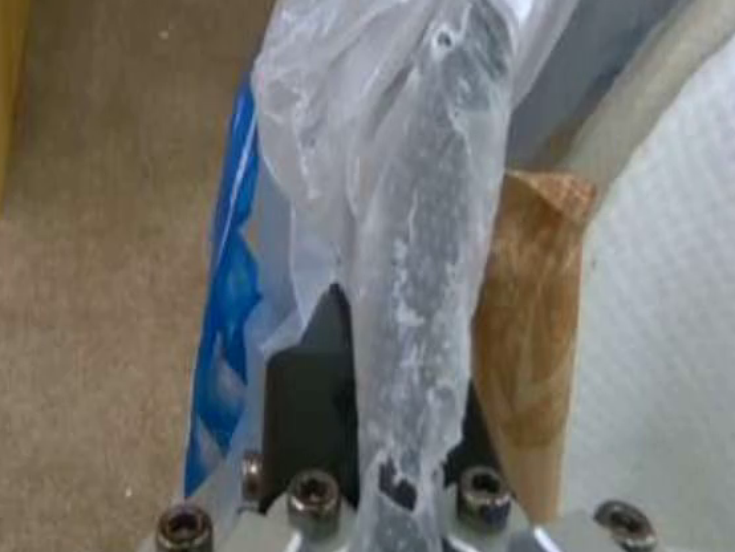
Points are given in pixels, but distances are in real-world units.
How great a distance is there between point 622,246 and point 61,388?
1.485 ft

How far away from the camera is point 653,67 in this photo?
13.6 cm

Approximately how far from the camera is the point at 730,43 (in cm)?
13.4

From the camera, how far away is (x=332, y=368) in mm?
120

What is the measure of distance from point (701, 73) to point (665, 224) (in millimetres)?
22

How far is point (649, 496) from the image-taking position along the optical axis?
157mm

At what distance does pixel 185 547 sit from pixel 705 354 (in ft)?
0.371

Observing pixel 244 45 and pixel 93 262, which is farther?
pixel 244 45

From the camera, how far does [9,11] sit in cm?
58.5

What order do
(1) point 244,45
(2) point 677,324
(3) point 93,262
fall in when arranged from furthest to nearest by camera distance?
(1) point 244,45
(3) point 93,262
(2) point 677,324

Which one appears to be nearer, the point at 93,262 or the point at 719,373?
the point at 719,373

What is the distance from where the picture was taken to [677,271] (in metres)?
0.140

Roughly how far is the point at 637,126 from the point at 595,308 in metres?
0.028

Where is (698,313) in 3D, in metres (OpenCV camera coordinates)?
(0.068, 0.006, 0.142)

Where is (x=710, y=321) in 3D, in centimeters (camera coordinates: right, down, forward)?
(7.1, 0.7, 14.3)

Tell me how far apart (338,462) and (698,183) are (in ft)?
0.273

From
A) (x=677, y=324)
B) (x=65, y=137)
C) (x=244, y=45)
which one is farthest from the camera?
(x=244, y=45)

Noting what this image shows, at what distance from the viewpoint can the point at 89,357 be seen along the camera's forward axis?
503mm

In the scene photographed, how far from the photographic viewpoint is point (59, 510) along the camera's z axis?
0.428 metres

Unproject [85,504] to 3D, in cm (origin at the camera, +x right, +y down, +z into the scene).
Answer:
(-20.0, 12.2, 43.6)

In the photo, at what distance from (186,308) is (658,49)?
0.480 meters

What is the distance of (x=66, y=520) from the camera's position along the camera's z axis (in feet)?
1.393

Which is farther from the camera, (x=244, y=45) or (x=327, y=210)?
(x=244, y=45)
